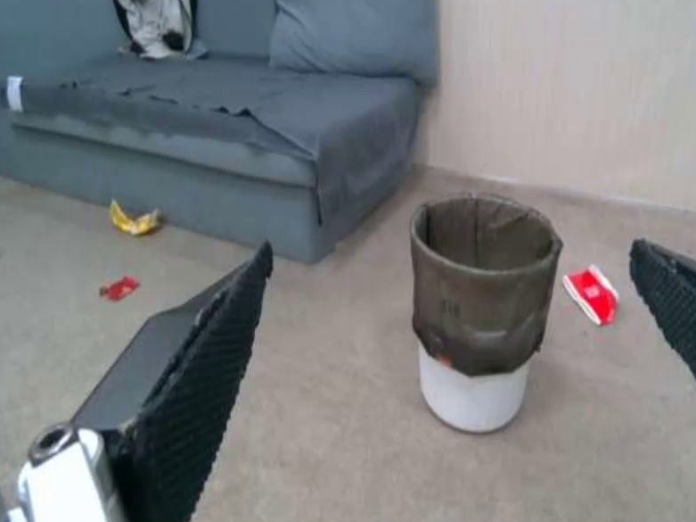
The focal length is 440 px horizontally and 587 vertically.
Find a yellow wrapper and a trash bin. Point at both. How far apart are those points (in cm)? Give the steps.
Yellow wrapper: at (131, 220), depth ≈ 135.5 cm
Trash bin: at (480, 311), depth ≈ 71.0 cm
Difference across the image ≈ 99.0 cm
Depth difference = 135.5 − 71.0 = 64.5 cm
Total distance = √(difference across the image² + depth difference²) = √(99.0² + 64.5²) = 118.2 cm
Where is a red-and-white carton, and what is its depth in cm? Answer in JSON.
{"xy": [593, 293], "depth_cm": 112.7}
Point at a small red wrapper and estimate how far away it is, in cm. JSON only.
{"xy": [118, 286], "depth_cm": 109.2}
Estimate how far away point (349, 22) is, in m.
1.650
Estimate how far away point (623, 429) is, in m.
0.799
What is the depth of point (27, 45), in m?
1.612
